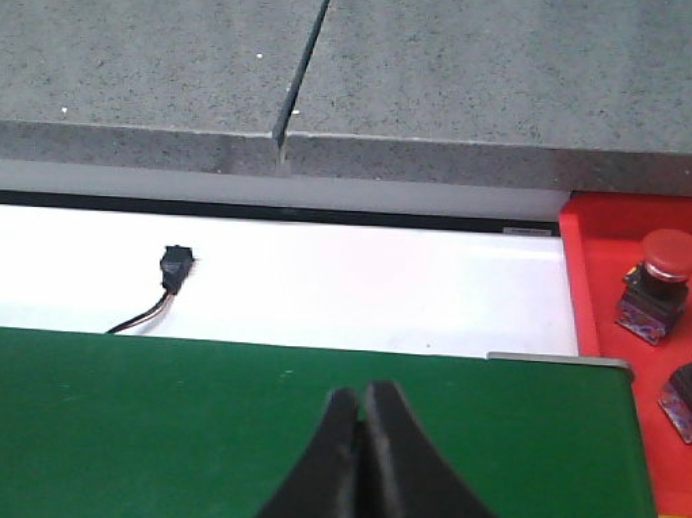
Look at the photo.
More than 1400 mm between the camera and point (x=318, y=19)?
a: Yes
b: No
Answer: b
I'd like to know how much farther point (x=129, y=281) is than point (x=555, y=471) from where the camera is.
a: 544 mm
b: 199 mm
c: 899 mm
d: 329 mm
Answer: b
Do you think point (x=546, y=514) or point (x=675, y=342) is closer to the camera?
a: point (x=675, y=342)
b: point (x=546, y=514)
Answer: b
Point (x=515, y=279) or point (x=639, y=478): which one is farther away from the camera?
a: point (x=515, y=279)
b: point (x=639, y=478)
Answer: a
